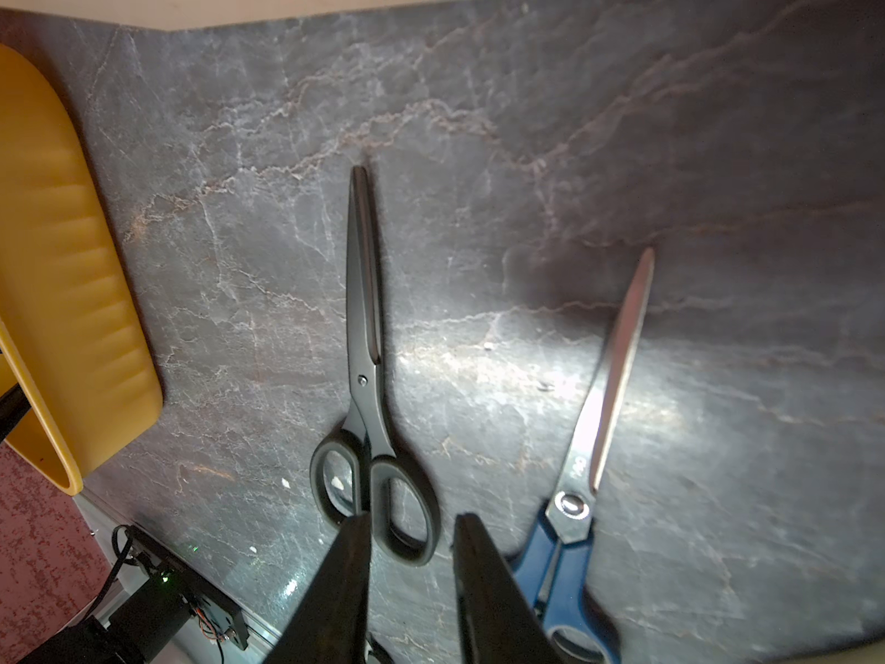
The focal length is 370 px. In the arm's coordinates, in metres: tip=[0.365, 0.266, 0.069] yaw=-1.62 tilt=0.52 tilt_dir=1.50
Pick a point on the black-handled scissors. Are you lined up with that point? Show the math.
Black-handled scissors: pixel (359, 441)
Spot straight below the gripper: (483, 412)
Offset right in the picture ≈ -0.053 m
Offset up in the picture ≈ -0.033 m
Picture right, in the arm's axes = (cos(yaw), sin(yaw)) = (cos(-1.62), sin(-1.62)) = (-0.049, -0.999)
Picture up, in the arm's axes = (-sin(yaw), cos(yaw)) = (0.999, -0.049)
Move = offset right · picture right + offset up · picture up = -0.053 · (-0.049, -0.999) + (-0.033) · (0.999, -0.049) = (-0.030, 0.055) m
New position = tip + move = (0.365, 0.266) + (-0.030, 0.055) = (0.335, 0.321) m
Distance to move = √((-0.030)² + 0.055²) = 0.063 m
Lined up (within 0.02 m)? 0.063 ≥ 0.02, so no
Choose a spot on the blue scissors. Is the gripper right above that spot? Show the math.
Blue scissors: pixel (562, 524)
Spot straight below the gripper: (483, 412)
Offset right in the picture ≈ 0.035 m
Offset up in the picture ≈ -0.031 m
Picture right, in the arm's axes = (cos(yaw), sin(yaw)) = (cos(-1.62), sin(-1.62)) = (-0.049, -0.999)
Picture up, in the arm's axes = (-sin(yaw), cos(yaw)) = (0.999, -0.049)
Move = offset right · picture right + offset up · picture up = 0.035 · (-0.049, -0.999) + (-0.031) · (0.999, -0.049) = (-0.033, -0.033) m
New position = tip + move = (0.365, 0.266) + (-0.033, -0.033) = (0.332, 0.233) m
Distance to move = √((-0.033)² + (-0.033)²) = 0.047 m
Lined up (within 0.02 m)? 0.047 ≥ 0.02, so no
